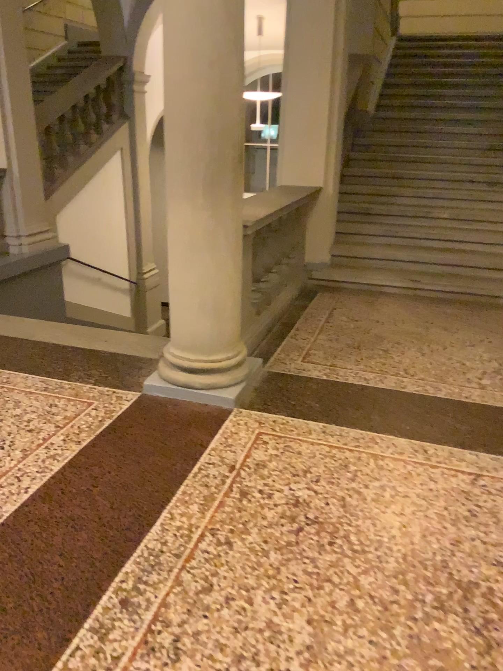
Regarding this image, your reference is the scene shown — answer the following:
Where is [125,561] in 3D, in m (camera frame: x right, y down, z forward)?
(-0.42, 0.78, 1.86)

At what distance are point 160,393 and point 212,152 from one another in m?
1.27

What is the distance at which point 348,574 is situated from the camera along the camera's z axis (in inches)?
71.8

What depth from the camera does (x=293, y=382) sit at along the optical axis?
3.16m

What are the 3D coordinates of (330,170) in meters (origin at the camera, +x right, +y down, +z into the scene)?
(0.70, -1.38, 4.87)

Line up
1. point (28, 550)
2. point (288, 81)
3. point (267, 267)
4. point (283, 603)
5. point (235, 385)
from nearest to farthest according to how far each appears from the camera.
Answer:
point (283, 603)
point (28, 550)
point (235, 385)
point (267, 267)
point (288, 81)

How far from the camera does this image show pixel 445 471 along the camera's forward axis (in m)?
2.38

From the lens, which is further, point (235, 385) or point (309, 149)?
point (309, 149)

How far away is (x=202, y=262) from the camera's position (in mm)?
2742

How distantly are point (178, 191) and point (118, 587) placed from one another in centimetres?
171

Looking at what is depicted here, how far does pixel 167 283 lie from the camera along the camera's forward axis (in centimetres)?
281

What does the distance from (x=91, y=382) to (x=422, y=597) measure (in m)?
2.04

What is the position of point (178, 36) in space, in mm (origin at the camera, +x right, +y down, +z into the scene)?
(-316, -1273, 2424)

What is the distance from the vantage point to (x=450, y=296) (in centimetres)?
480

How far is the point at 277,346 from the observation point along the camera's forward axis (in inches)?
144

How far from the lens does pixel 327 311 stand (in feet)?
14.4

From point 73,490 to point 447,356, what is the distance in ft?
8.02

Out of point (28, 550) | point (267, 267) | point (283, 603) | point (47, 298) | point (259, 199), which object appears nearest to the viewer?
point (283, 603)

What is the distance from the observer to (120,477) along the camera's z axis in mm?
2295

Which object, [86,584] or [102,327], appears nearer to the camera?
[86,584]

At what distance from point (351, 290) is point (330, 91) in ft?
5.55

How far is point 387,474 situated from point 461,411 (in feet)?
2.53

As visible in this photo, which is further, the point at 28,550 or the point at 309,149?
the point at 309,149
